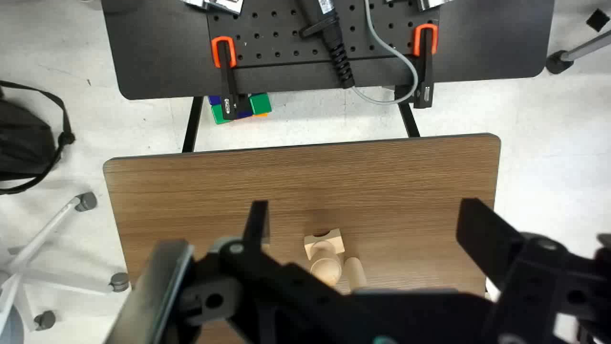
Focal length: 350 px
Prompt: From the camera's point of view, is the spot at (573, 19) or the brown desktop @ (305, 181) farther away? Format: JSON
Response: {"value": "spot at (573, 19)"}

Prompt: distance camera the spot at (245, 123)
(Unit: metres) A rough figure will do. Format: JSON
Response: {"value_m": 1.39}

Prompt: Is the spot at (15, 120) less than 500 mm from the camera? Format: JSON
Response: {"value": false}

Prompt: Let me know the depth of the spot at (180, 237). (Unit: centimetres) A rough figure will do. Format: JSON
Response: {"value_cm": 61}

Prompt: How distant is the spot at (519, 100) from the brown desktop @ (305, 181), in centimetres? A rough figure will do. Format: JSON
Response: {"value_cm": 113}

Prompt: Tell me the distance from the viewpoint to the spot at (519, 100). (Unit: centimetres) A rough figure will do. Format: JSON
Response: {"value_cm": 131}

